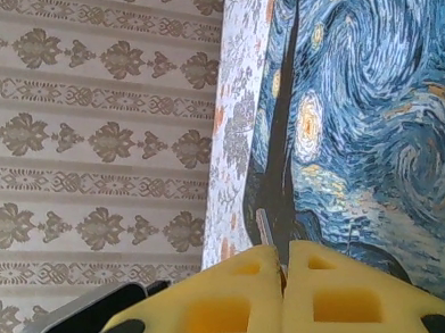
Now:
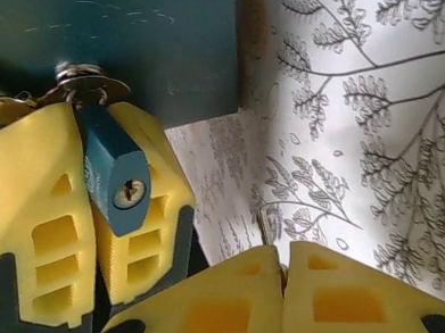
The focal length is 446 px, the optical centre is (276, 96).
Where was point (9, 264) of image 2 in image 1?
out of view
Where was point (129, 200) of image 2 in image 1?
out of view
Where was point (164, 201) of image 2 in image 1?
out of view
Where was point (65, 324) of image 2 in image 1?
out of view
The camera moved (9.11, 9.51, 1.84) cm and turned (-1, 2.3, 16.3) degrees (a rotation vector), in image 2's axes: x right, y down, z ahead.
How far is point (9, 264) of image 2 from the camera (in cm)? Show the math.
In image 1: out of view, so can't triangulate
Depth ≈ 10.7 cm
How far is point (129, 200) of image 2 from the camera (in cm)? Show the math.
In image 1: out of view, so can't triangulate
Depth ≈ 10.6 cm
